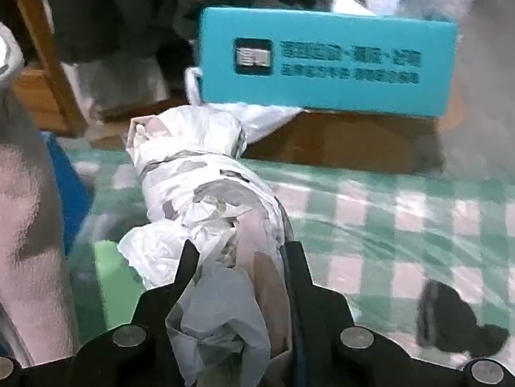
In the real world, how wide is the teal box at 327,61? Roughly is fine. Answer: Close to 5 inches.
